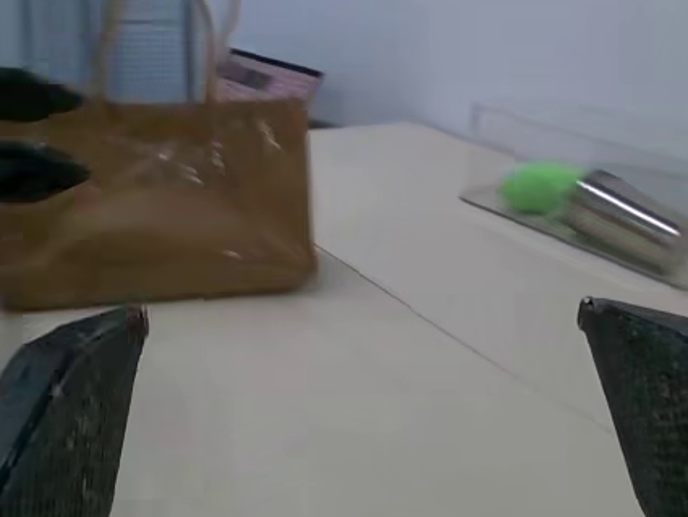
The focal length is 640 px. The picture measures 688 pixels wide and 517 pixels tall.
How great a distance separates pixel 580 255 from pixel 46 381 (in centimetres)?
52.5

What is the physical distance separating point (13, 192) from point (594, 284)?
1.316 feet

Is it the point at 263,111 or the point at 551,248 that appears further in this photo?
the point at 551,248

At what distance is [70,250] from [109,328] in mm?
320

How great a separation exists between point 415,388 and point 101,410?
27.9cm

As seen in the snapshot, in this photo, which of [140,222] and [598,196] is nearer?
[140,222]

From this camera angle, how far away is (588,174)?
0.549 meters

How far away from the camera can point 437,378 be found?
0.357m

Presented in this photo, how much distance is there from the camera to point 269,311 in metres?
0.409

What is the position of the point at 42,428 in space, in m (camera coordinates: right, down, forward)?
(-0.031, 0.018, 0.064)

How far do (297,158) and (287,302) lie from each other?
95 mm

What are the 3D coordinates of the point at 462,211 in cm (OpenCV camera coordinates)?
(11.3, -4.4, 61.8)

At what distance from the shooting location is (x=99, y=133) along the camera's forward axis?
1.248ft

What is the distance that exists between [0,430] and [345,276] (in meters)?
0.404

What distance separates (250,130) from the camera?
1.332ft

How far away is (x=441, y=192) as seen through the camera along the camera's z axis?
2.178 feet

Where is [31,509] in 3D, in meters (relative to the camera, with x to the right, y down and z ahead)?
(-0.031, 0.025, 0.061)

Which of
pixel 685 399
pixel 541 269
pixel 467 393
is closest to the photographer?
pixel 685 399

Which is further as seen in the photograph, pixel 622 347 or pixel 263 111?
pixel 263 111

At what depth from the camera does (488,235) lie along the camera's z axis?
0.565 metres

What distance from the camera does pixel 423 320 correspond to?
1.365 feet

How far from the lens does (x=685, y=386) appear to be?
7.7 cm

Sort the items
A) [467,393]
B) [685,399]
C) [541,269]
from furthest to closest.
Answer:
[541,269]
[467,393]
[685,399]
